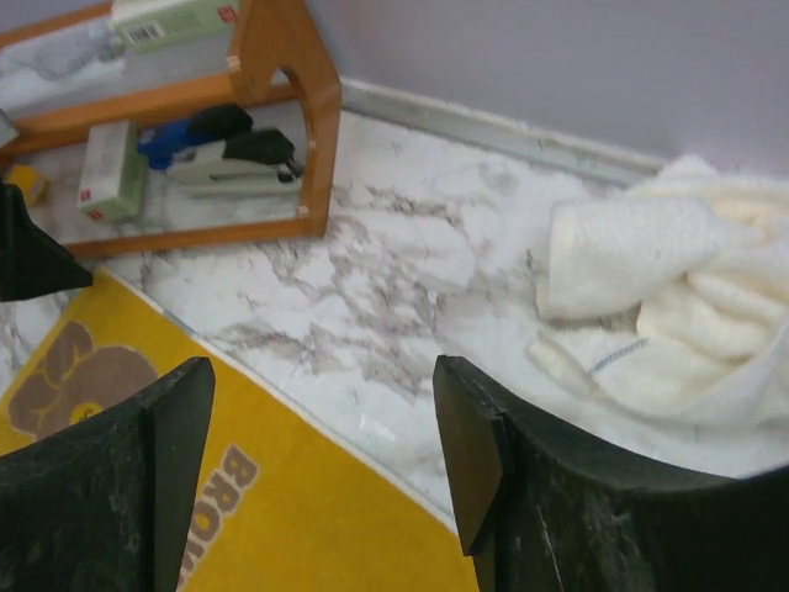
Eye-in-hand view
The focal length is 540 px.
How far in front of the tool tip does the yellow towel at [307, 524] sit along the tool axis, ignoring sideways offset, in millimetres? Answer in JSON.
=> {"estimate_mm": 44}
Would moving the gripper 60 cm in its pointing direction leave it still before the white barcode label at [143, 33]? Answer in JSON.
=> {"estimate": false}
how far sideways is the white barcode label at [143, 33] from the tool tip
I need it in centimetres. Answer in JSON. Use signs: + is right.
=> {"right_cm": -15.2}
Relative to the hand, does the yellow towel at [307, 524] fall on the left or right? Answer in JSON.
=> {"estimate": "left"}
